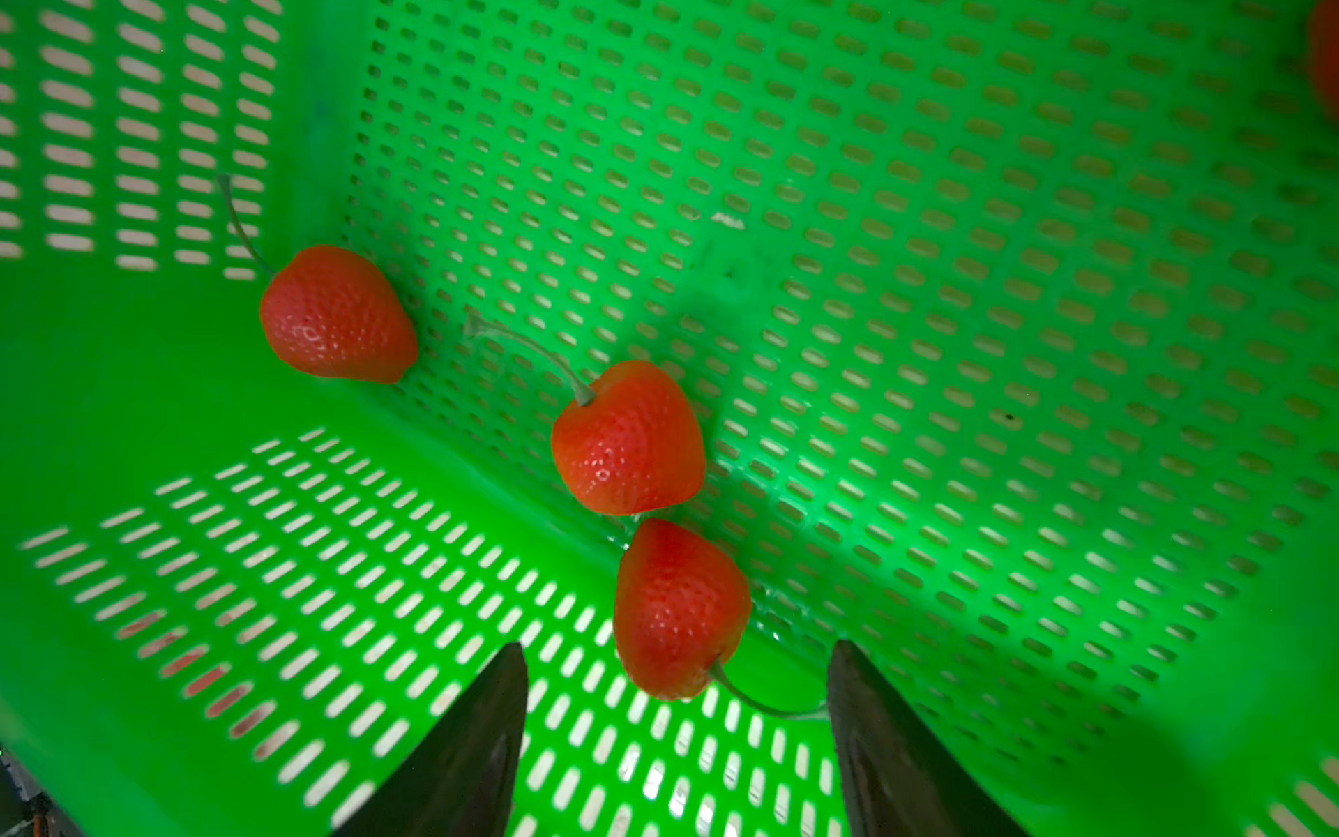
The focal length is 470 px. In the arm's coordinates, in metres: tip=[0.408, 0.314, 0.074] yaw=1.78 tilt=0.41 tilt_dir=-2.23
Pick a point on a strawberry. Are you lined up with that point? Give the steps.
Strawberry: pixel (681, 600)
Going straight down, the gripper lands at: (725, 537)
Offset right in the picture ≈ -0.011 m
Offset up in the picture ≈ -0.013 m
Picture right, in the arm's axes = (cos(yaw), sin(yaw)) = (cos(1.78), sin(1.78)) = (-0.208, 0.978)
Picture up, in the arm's axes = (-sin(yaw), cos(yaw)) = (-0.978, -0.208)
Move = offset right · picture right + offset up · picture up = -0.011 · (-0.208, 0.978) + (-0.013) · (-0.978, -0.208) = (0.015, -0.008) m
Goal = tip + move = (0.408, 0.314) + (0.015, -0.008) = (0.423, 0.306) m
Length of the move = √(0.015² + (-0.008)²) = 0.017 m
Lined up (within 0.02 m)? 0.017 < 0.02, so yes
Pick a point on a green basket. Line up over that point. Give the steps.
Green basket: pixel (959, 236)
Going straight down, the gripper lands at: (725, 537)
Offset right in the picture ≈ 0.061 m
Offset up in the picture ≈ 0.088 m
Picture right, in the arm's axes = (cos(yaw), sin(yaw)) = (cos(1.78), sin(1.78)) = (-0.208, 0.978)
Picture up, in the arm's axes = (-sin(yaw), cos(yaw)) = (-0.978, -0.208)
Move = offset right · picture right + offset up · picture up = 0.061 · (-0.208, 0.978) + 0.088 · (-0.978, -0.208) = (-0.099, 0.041) m
Goal = tip + move = (0.408, 0.314) + (-0.099, 0.041) = (0.309, 0.355) m
Length of the move = √((-0.099)² + 0.041²) = 0.107 m
Already lined up (within 0.02 m)? 0.107 ≥ 0.02, so no
